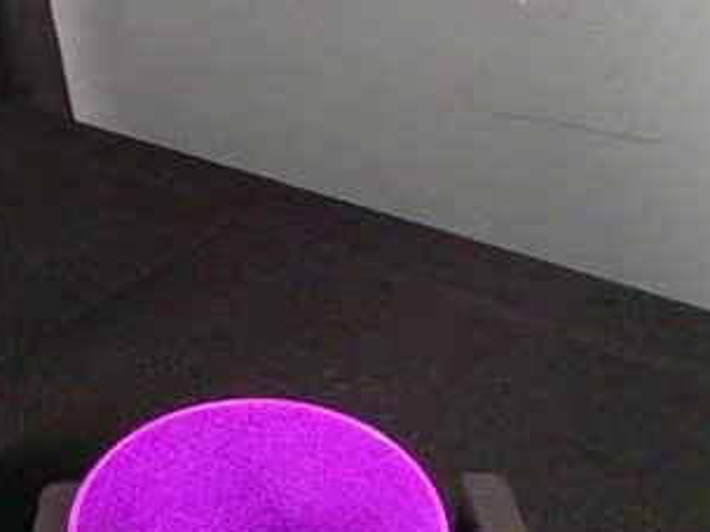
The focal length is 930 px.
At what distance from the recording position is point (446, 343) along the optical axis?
14.15 inches

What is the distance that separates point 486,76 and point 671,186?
0.152 metres

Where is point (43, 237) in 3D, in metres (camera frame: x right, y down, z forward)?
(-0.145, -0.012, 0.415)

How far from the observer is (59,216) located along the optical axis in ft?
1.411

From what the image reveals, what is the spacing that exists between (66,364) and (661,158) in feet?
1.572

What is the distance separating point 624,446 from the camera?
1.047 ft

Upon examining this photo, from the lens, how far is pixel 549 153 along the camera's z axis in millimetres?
718

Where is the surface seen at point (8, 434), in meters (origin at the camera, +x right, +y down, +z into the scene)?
(-0.118, 0.058, 0.307)

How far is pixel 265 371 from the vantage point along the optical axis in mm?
340

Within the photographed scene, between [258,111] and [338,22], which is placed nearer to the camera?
[338,22]

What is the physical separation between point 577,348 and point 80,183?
0.827ft

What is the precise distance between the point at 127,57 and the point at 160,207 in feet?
1.675

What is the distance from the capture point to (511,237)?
76.5cm

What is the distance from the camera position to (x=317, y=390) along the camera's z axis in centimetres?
33.3

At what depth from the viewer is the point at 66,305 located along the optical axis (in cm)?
37.1

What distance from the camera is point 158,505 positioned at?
161 mm

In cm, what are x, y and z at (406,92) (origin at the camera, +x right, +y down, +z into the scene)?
(4.1, -14.1, 75.6)

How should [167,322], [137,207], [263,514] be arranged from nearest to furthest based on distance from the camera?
[263,514] → [167,322] → [137,207]

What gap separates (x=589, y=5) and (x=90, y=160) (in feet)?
1.214

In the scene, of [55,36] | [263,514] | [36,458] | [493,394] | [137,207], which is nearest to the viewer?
[263,514]

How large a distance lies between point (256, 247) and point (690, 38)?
0.373 meters

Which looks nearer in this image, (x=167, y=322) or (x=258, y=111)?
(x=167, y=322)

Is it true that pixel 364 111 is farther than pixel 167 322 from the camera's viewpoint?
Yes
